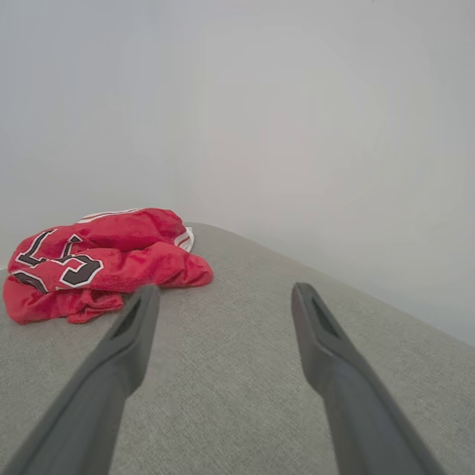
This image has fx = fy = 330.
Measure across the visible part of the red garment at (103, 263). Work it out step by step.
Real size ≈ 24.8 cm
Edges: (3, 295), (193, 235)
Size in the image = √((193 − 3)² + (295 − 235)²) = 199 px
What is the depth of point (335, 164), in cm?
50.1
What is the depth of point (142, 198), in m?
0.960
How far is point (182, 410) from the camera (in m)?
0.247
